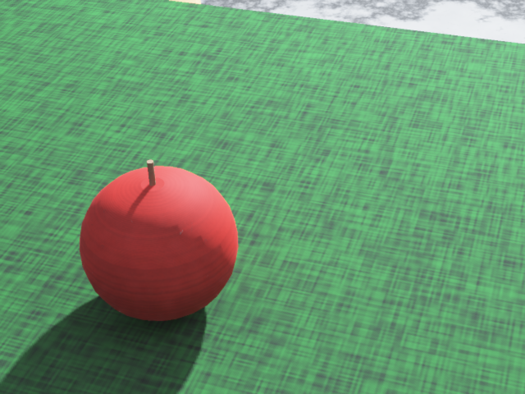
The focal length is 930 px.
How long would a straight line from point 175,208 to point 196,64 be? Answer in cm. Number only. 22.0
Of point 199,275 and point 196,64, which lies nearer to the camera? point 199,275
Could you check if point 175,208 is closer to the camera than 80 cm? Yep
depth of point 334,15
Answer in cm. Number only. 206.2
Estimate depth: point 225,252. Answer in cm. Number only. 34.9
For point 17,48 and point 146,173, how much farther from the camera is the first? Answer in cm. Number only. 21.2
